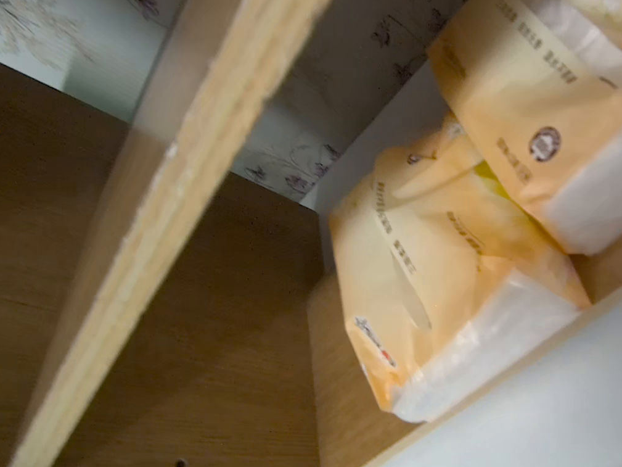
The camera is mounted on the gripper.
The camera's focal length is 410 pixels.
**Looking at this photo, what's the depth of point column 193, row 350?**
About 268 millimetres from the camera.

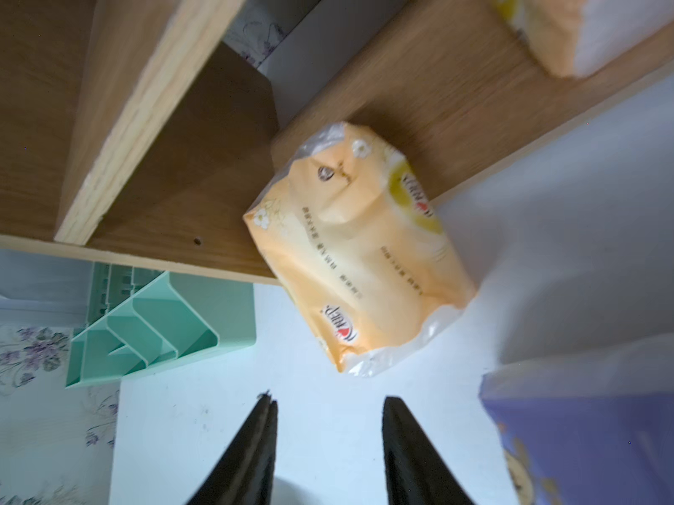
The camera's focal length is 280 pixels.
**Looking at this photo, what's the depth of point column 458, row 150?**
About 178 millimetres from the camera.

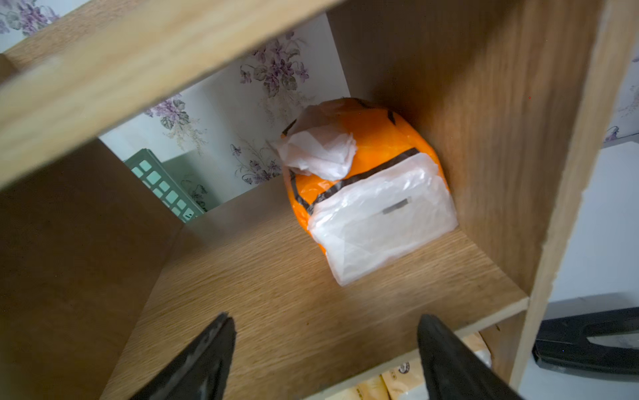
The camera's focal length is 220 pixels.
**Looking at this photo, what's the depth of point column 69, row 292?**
About 198 millimetres from the camera.

